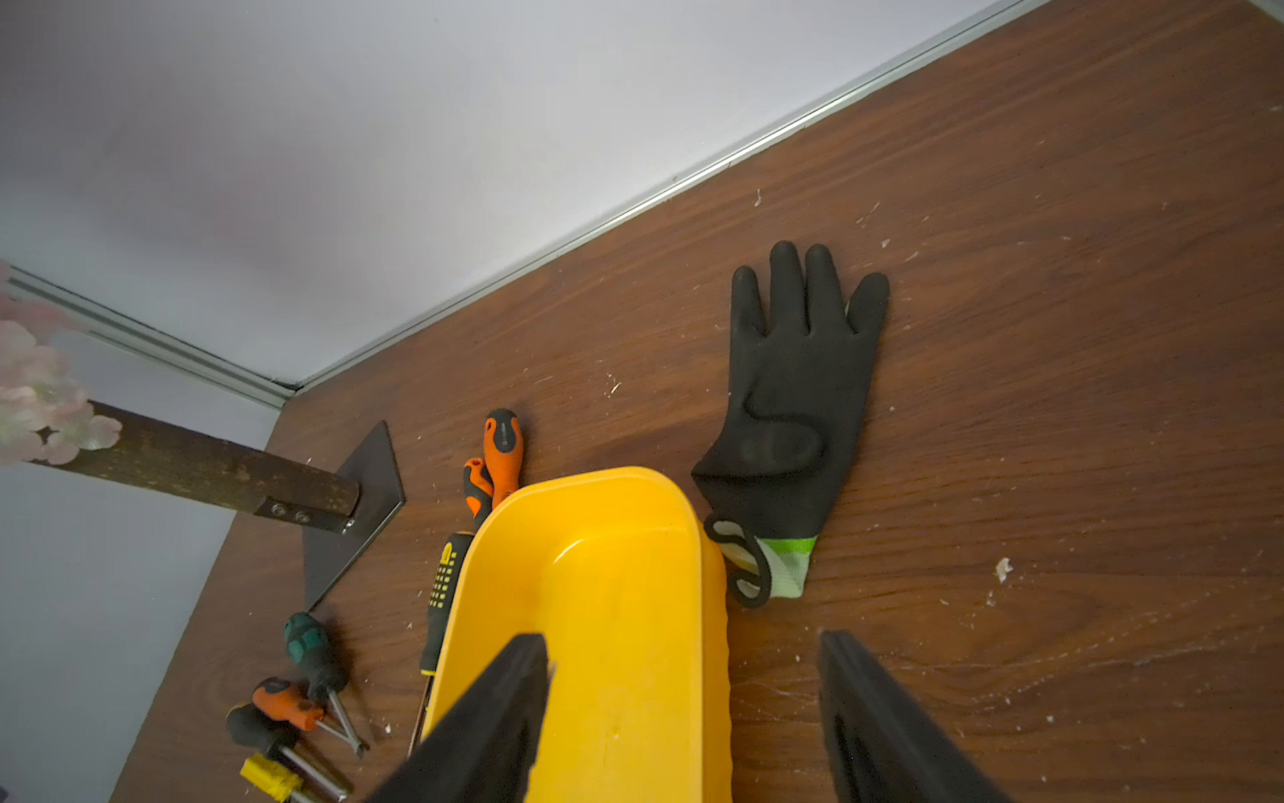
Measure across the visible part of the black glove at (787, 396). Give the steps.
Real size ≈ 22.8 cm
Edges: (744, 604), (819, 245)
Apparent size = √((819 − 744)² + (604 − 245)²) = 367 px
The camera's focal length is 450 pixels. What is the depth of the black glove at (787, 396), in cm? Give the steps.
Distance = focal length × real size ÷ apparent size = 450 × 22.8 ÷ 367 = 28.0 cm
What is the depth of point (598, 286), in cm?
46.9
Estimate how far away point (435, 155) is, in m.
0.445
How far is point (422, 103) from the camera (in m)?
0.405
